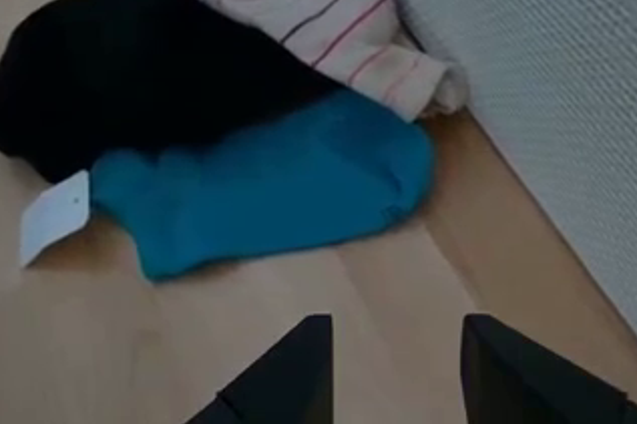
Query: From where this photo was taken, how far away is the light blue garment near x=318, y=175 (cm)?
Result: 32.4cm
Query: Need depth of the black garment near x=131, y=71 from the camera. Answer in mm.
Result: 328mm
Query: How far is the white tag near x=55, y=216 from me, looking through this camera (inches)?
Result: 12.9in
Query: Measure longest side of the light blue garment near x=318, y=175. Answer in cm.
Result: 15.7cm
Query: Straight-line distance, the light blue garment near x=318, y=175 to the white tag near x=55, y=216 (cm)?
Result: 13.5cm
